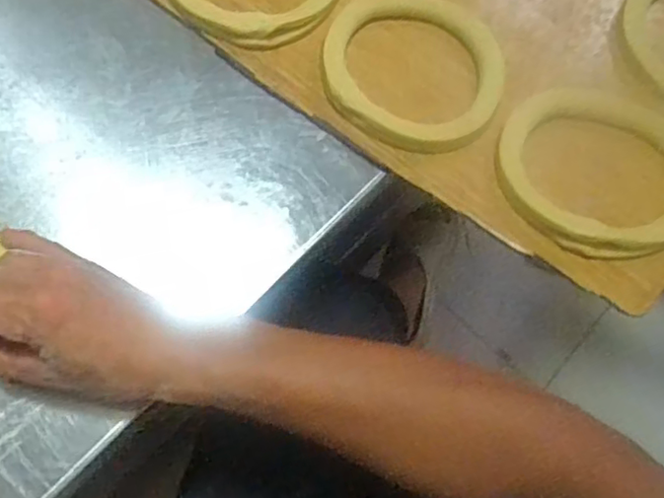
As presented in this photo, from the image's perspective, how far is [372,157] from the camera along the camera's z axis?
20.24 inches

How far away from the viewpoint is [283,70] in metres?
0.528

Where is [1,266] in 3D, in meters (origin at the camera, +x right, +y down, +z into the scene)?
(-0.197, 0.011, 0.372)

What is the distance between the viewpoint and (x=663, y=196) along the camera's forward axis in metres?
0.538

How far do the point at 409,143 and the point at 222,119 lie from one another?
0.151 m

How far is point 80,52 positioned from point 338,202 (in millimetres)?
246

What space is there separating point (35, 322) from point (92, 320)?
0.030 meters

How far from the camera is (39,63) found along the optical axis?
0.502 meters

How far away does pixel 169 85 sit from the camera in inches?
20.14

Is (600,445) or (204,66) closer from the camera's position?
(600,445)

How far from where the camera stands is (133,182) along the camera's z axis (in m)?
0.475

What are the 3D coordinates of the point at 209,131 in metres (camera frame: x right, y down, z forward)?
(-0.097, -0.093, 0.500)

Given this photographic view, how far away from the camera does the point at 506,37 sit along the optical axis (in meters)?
0.597

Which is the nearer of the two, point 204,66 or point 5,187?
point 5,187

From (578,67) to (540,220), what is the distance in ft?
0.613

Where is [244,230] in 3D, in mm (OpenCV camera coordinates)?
(-65, -14, 471)

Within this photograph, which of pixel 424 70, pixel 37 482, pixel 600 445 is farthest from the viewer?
pixel 424 70

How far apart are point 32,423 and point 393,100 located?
0.365 meters

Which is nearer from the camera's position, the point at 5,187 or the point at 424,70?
the point at 5,187

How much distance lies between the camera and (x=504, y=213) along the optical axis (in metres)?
0.504

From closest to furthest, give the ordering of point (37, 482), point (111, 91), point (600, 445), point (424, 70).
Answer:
point (600, 445)
point (37, 482)
point (111, 91)
point (424, 70)

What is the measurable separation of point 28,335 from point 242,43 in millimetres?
301

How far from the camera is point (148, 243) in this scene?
45.9cm
